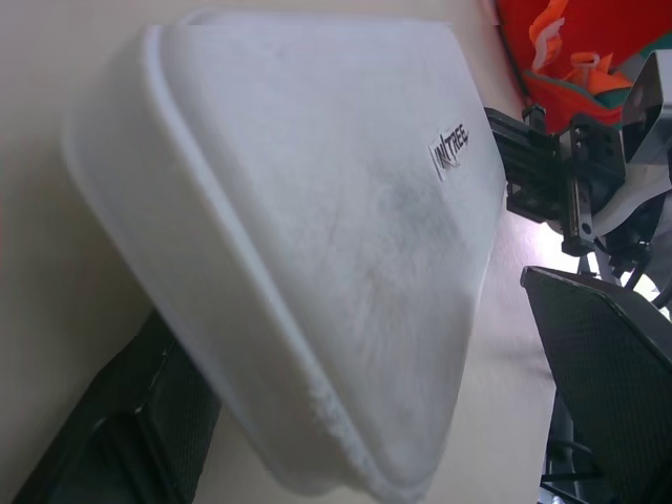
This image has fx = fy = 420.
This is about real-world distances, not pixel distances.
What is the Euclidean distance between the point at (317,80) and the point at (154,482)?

70mm

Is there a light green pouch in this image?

no

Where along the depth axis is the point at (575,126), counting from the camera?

216mm

